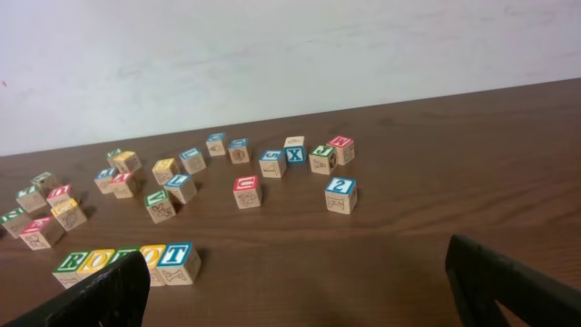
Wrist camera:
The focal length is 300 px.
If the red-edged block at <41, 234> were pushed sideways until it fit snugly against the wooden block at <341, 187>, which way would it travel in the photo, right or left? Right
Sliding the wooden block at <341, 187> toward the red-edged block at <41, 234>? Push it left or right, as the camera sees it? Left
